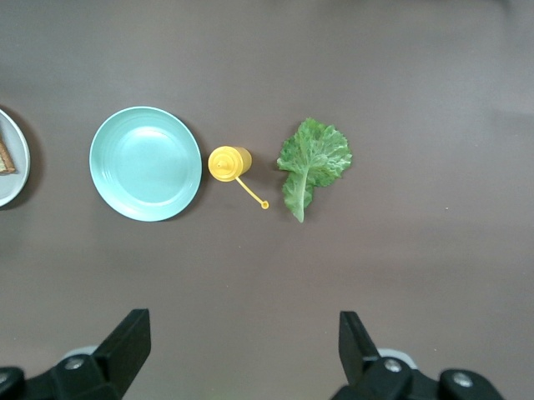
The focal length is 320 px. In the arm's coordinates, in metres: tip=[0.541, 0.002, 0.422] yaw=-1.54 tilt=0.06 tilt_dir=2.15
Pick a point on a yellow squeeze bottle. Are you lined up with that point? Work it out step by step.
Yellow squeeze bottle: at (229, 162)
Where the gripper would land: (272, 200)
Offset right in the picture ≈ -0.052 m
Offset up in the picture ≈ 0.073 m
Picture right, in the arm's axes = (cos(yaw), sin(yaw)) = (cos(-1.54), sin(-1.54)) = (0.031, -1.000)
Picture up, in the arm's axes = (-sin(yaw), cos(yaw)) = (1.000, 0.031)
Move = offset right × picture right + offset up × picture up = -0.052 × (0.031, -1.000) + 0.073 × (1.000, 0.031) = (0.071, 0.054) m
New position = tip + move = (0.541, 0.002) + (0.071, 0.054) = (0.612, 0.056) m
Distance to move = √(0.071² + 0.054²) = 0.089 m
Lined up (within 0.02 m)? 0.089 ≥ 0.02, so no
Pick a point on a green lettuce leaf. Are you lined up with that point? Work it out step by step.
Green lettuce leaf: at (315, 154)
Where the gripper would land: (272, 200)
Offset right in the picture ≈ 0.076 m
Offset up in the picture ≈ 0.081 m
Picture right, in the arm's axes = (cos(yaw), sin(yaw)) = (cos(-1.54), sin(-1.54)) = (0.031, -1.000)
Picture up, in the arm's axes = (-sin(yaw), cos(yaw)) = (1.000, 0.031)
Move = offset right × picture right + offset up × picture up = 0.076 × (0.031, -1.000) + 0.081 × (1.000, 0.031) = (0.083, -0.073) m
New position = tip + move = (0.541, 0.002) + (0.083, -0.073) = (0.624, -0.071) m
Distance to move = √(0.083² + (-0.073)²) = 0.111 m
Lined up (within 0.02 m)? 0.111 ≥ 0.02, so no
